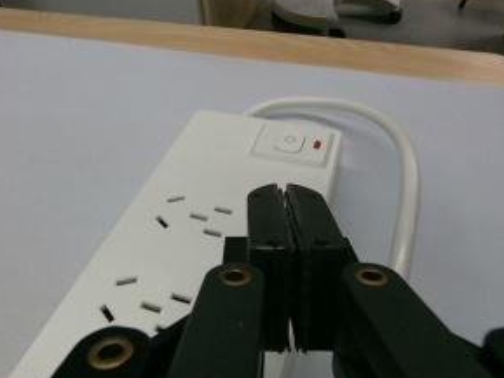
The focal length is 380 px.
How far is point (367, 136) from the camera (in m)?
0.235
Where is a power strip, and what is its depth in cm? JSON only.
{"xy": [234, 154], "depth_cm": 19.0}
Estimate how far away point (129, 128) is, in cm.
25.3
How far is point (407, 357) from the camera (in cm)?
5.1
